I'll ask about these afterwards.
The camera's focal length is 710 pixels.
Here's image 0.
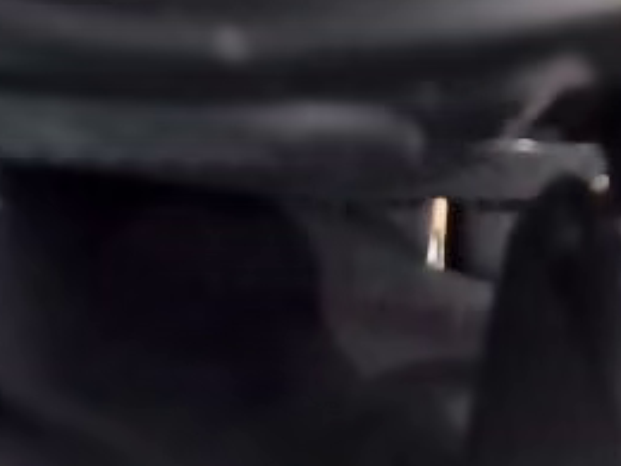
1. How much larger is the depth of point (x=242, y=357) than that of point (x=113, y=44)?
0.036 meters
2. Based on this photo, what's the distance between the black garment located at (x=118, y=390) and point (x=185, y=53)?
0.047 meters
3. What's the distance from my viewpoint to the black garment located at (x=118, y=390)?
0.085 meters
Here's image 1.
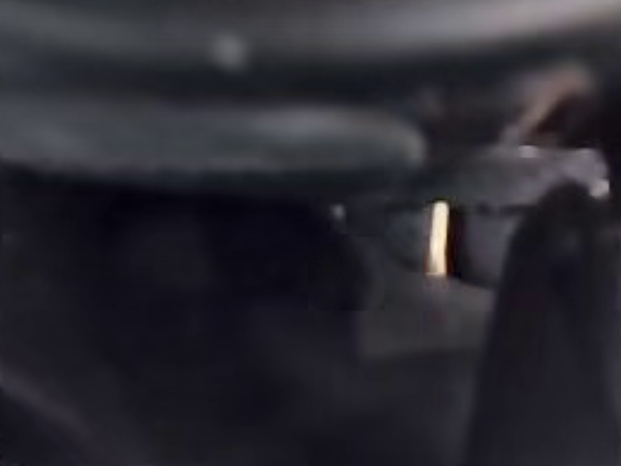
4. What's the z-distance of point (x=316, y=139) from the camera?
0.060 meters
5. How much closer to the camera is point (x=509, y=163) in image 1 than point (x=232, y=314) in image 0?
0.027 meters
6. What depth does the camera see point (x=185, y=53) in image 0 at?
0.053 meters
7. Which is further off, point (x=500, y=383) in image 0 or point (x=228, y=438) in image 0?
Point (x=228, y=438) in image 0
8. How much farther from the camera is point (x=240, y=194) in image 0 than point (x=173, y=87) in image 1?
0.029 meters
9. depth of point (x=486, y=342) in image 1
0.070 meters
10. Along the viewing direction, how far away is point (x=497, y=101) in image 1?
0.055 meters
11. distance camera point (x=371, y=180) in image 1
0.065 meters
